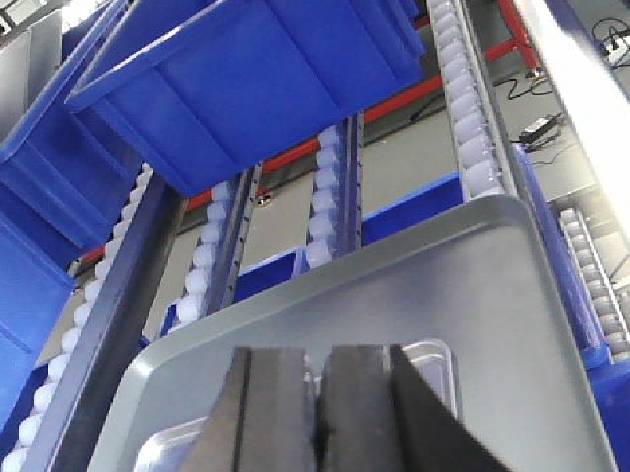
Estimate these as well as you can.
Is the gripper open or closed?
The gripper looks closed or nearly closed, with its dark fingers close together.
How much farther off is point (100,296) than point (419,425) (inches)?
24 in
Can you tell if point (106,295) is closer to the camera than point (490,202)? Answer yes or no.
No
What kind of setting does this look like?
An industrial conveyor or roller rack
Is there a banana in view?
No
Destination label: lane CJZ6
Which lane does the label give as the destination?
Lane CJZ6
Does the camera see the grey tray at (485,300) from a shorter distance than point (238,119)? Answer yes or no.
Yes
